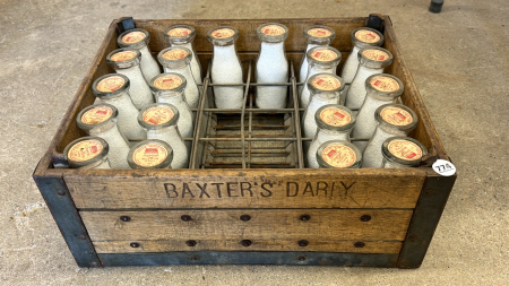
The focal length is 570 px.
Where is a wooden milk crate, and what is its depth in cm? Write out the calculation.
Location: (247, 182)
Edge pixels: (36, 182), (454, 179)
Apparent span = sqrt((454 - 36)^2 + (182 - 179)^2) = 418 px
Actual span ≈ 47.3 cm
Distance = focal length * actual span / apparent span = 570 * 47.3 / 418 = 64.5 cm
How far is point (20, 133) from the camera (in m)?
0.951
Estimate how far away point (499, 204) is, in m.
0.801
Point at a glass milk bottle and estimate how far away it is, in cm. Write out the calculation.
Location: (272, 66)
Edge pixels: (270, 107), (273, 23)
Apparent span = sqrt((273 - 270)^2 + (107 - 23)^2) = 84 px
Actual span ≈ 12.2 cm
Distance = focal length * actual span / apparent span = 570 * 12.2 / 84 = 82.8 cm
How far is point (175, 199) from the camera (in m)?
0.618
